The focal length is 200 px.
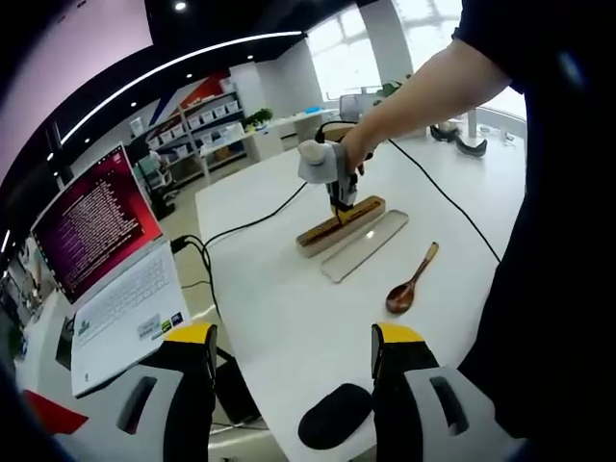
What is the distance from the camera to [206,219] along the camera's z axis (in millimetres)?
677

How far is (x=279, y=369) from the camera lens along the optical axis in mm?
241

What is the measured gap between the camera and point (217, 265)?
18.14 inches

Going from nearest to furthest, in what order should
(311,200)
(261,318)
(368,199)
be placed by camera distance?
(261,318) → (368,199) → (311,200)

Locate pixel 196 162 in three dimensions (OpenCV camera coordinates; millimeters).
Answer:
(-2791, -1874, 4676)

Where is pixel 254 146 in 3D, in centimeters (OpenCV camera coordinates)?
(-72.5, -132.1, 288.3)

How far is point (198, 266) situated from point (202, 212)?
1355 millimetres

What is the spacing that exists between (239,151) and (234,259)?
493.0 cm

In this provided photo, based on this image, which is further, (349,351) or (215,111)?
(215,111)

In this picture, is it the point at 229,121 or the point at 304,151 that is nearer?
the point at 304,151

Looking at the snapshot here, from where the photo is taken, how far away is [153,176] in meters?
3.31

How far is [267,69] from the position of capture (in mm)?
4297

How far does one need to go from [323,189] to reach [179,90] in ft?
18.97

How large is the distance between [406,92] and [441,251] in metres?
0.29

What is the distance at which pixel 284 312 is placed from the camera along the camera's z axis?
0.32m

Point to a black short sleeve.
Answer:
(500, 35)

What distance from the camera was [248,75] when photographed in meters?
4.19

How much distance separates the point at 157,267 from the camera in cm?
30.2
